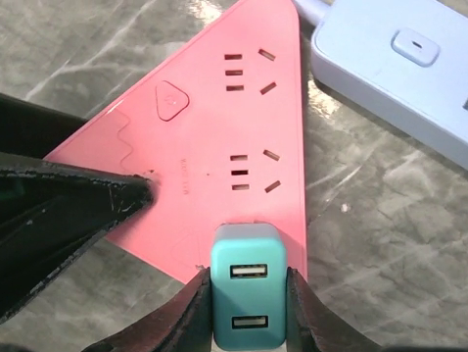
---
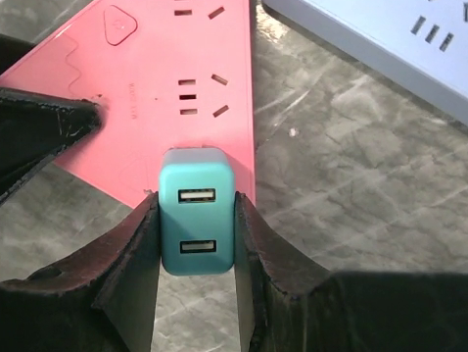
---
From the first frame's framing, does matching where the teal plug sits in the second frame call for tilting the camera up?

no

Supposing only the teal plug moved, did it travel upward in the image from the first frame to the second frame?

yes

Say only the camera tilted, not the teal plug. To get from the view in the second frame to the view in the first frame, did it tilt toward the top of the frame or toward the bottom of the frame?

toward the top of the frame

